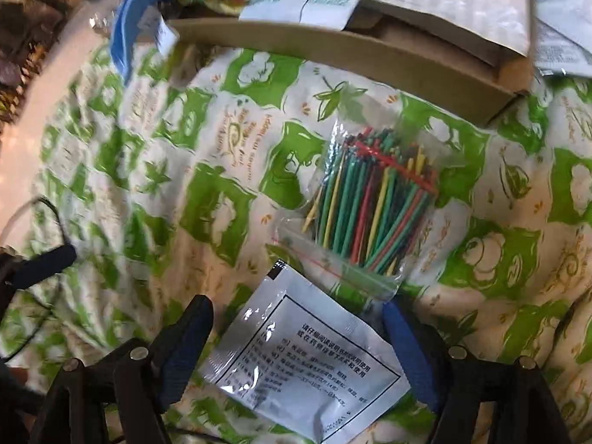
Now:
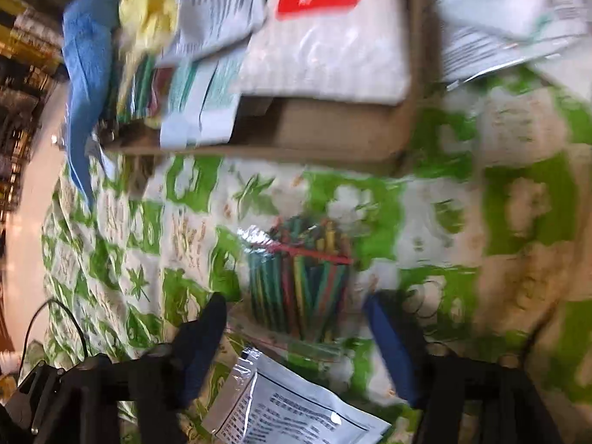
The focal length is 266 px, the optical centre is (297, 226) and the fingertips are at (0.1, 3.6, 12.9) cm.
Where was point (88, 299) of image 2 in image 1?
[83, 197]
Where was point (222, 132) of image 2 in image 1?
[330, 24]
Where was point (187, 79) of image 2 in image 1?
out of view
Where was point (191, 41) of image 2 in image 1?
out of view
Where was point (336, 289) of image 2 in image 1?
[414, 217]
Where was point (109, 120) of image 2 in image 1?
[174, 1]
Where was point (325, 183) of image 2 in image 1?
[419, 110]
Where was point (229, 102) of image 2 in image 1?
[344, 2]
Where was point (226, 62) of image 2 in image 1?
out of view
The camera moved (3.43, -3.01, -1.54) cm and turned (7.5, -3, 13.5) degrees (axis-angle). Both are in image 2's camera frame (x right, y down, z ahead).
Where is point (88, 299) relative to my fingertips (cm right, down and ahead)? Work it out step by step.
In image 1: (83, 197)
Lens distortion: too large to triangulate
Estimated depth ~ 18.3 cm
Right of the camera ~ -19.5 cm
Down from the camera ~ 6.8 cm
From the fingertips = (right, down, depth) - fingertips = (-19.5, 6.8, 18.3) - (0.1, 3.6, 12.9) = (-19.6, 3.2, 5.4) cm
Is that point where the fingertips would close? no
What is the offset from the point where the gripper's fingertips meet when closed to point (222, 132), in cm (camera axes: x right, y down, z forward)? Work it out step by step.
In image 1: (330, 24)
Lens distortion: large, but it mostly cancels out here
Corrected for the turn = (330, 24) rotated by (-7.5, 3, -13.5) degrees = (300, 70)
Disparity in x = 300 - 222 = 78 px
Pixels from centre = 300 - 297 = 3 px
Depth = (focal length * move right - pixels from centre * move ahead) / disparity = (266 * 3.43 - 3 * (-1.54)) / 78 = (912.38 - (-4.62)) / 78 = 917 / 78 = 11.8 cm
Right of the camera ~ -3.6 cm
Down from the camera ~ -4.5 cm
From the fingertips = (right, down, depth) - fingertips = (-3.6, -4.5, 11.8) - (0.1, 3.6, 12.9) = (-3.7, -8.1, -1.1) cm
Is that point where the fingertips would close? no
